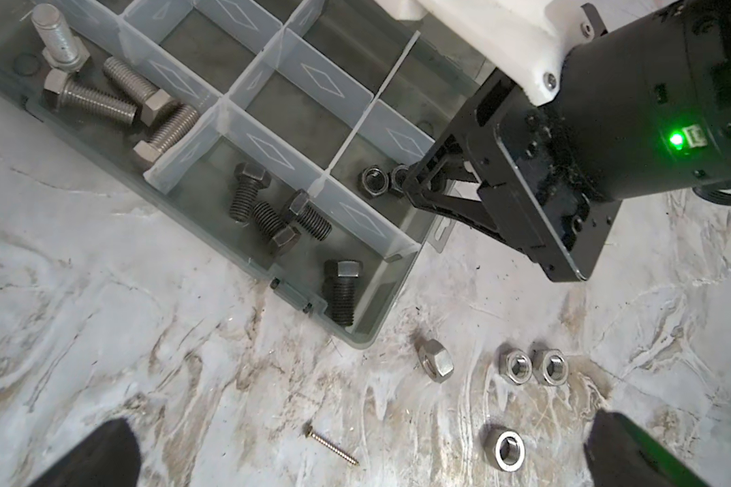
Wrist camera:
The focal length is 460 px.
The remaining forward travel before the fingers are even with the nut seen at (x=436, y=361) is 6 inches.
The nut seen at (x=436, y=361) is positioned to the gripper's right.
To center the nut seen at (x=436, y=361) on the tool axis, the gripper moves 2 inches right and 6 inches down.
